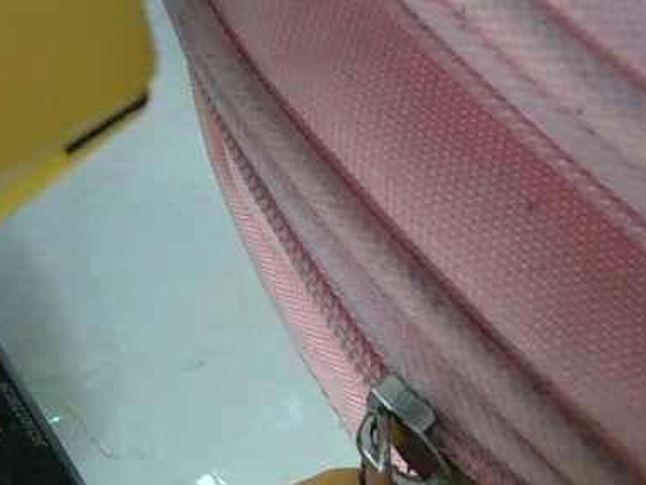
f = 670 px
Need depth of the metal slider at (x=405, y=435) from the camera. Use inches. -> 2.8 in, roughly.
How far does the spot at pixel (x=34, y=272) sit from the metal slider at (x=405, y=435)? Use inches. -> I'd say 12.3 in.
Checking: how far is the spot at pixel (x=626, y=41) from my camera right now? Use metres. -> 0.059 m from the camera.
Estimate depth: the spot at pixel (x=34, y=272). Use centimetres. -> Around 34.3 cm.
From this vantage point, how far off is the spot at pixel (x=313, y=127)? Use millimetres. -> 76 mm.
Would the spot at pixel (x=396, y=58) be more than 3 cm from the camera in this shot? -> yes
